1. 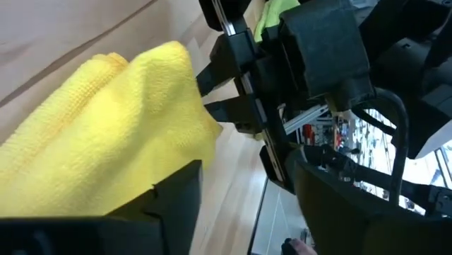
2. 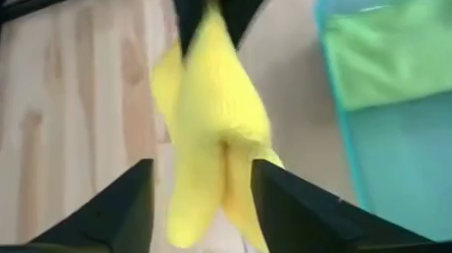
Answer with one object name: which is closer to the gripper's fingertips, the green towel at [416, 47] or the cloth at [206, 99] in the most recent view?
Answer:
The cloth.
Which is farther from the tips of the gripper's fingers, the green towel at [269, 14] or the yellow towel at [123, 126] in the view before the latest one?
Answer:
The green towel.
